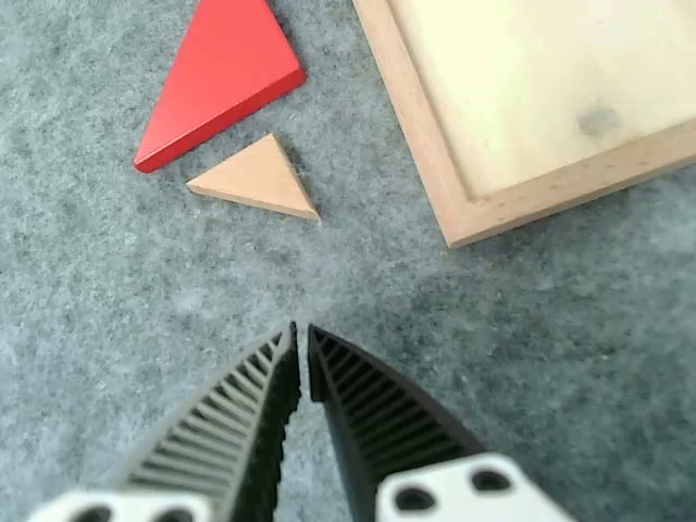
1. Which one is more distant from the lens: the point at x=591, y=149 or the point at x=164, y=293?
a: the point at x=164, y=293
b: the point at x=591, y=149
a
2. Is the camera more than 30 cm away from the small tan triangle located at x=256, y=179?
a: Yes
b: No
b
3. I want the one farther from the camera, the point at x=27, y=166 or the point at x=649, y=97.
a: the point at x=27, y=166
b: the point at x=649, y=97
a
